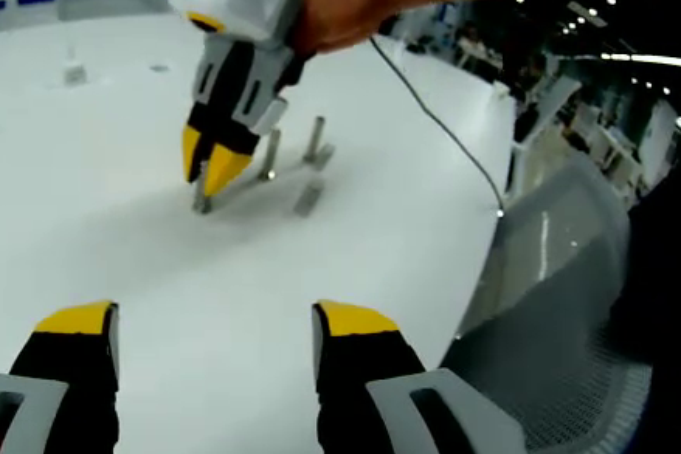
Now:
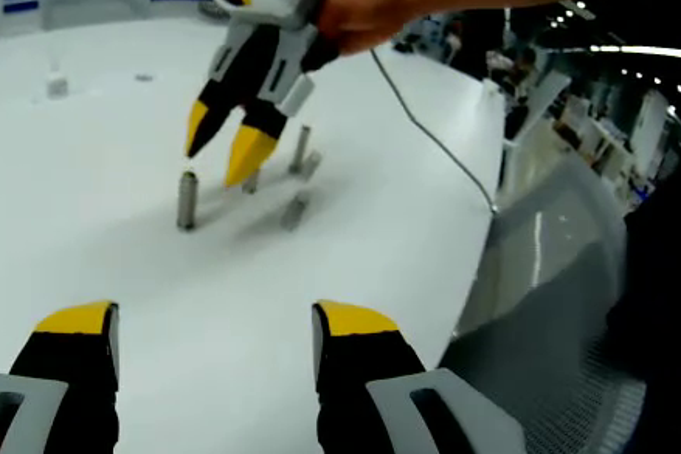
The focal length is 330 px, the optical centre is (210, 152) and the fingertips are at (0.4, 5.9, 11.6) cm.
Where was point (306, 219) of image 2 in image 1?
[318, 207]
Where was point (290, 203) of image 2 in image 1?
[304, 191]
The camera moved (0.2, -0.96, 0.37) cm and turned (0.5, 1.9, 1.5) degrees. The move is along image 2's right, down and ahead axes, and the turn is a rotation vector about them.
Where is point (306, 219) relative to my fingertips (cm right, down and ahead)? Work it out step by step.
In image 1: (318, 207)
Lens distortion: too large to triangulate
Depth by eye ≈ 31.3 cm
Right of the camera ≈ 9.5 cm
Down from the camera ≈ 6.7 cm
Offset = (right, down, depth) - fingertips = (9.5, 6.7, 31.3) - (0.4, 5.9, 11.6) = (9.1, 0.8, 19.7) cm
Between the fingers? no
